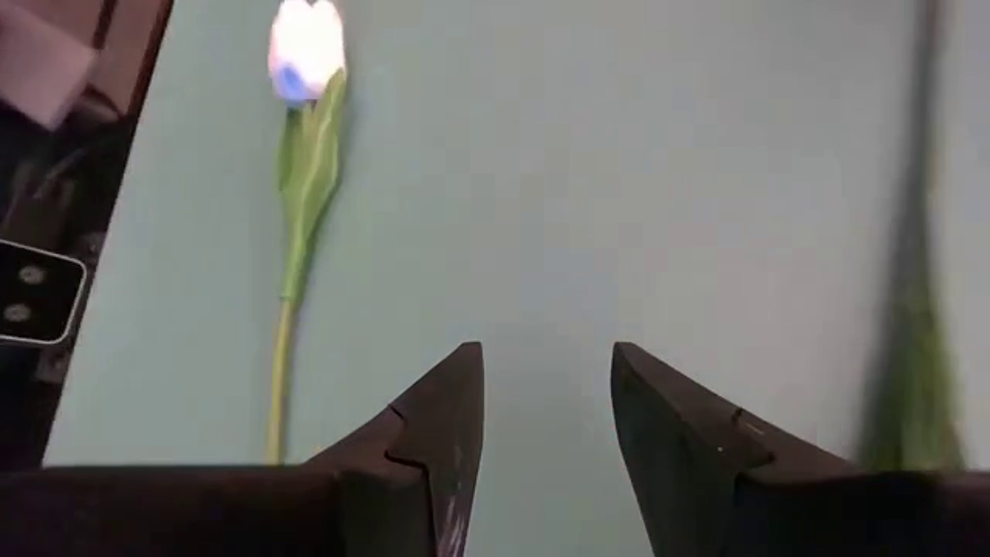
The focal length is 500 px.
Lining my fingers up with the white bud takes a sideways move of 4 inches left.
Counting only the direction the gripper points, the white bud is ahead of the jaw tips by 6 inches.
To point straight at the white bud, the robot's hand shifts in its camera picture up.
